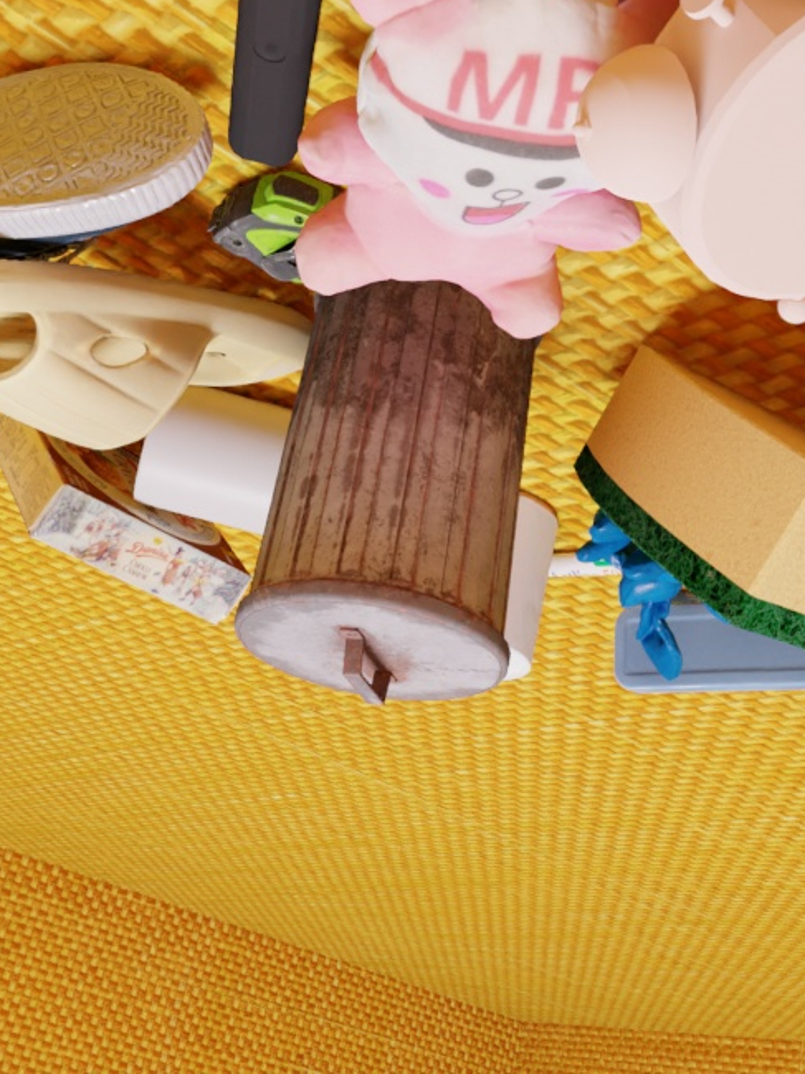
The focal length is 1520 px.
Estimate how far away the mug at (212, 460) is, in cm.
94.0
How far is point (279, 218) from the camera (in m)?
0.71
